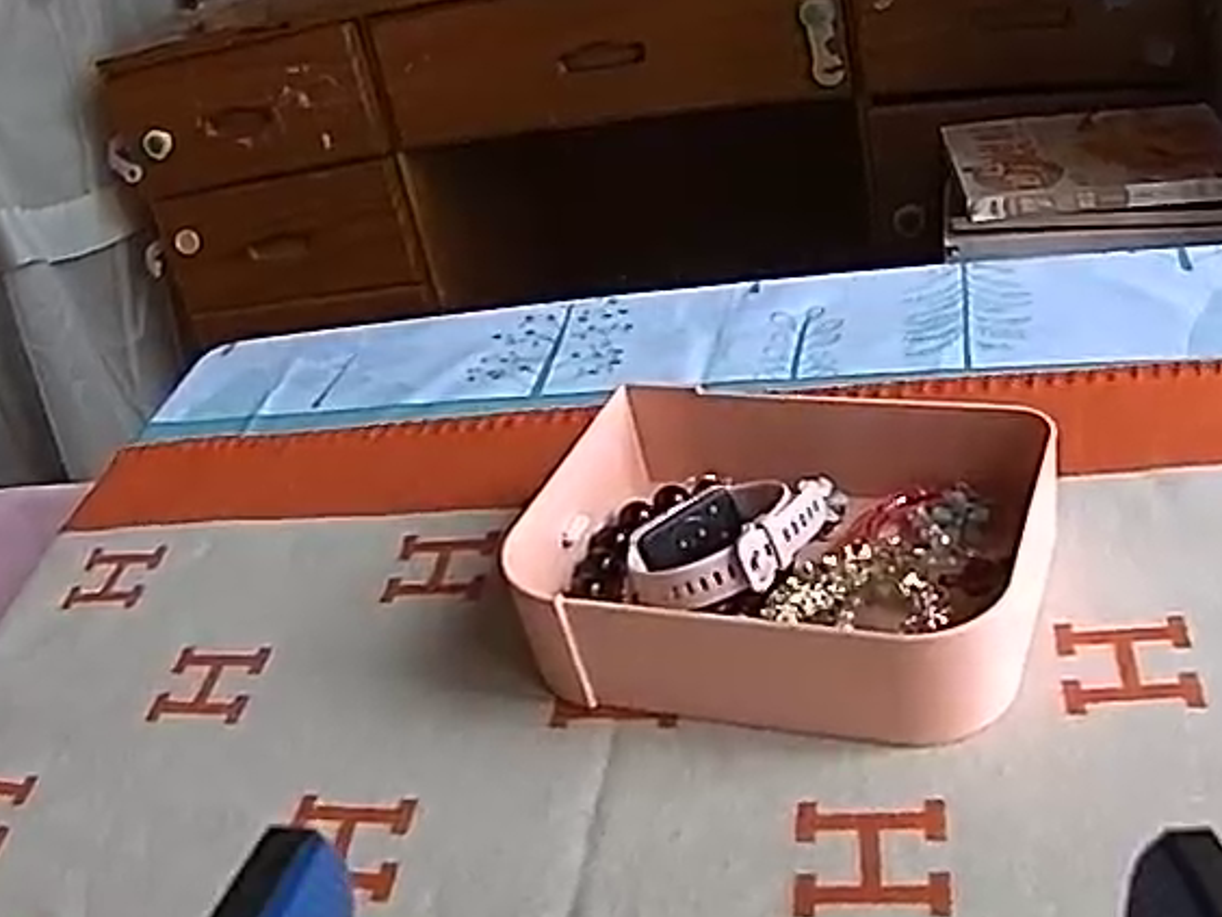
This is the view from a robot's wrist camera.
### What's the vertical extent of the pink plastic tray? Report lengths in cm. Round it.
4 cm

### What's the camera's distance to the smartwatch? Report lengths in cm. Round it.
44 cm

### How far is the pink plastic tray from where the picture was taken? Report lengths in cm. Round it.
39 cm

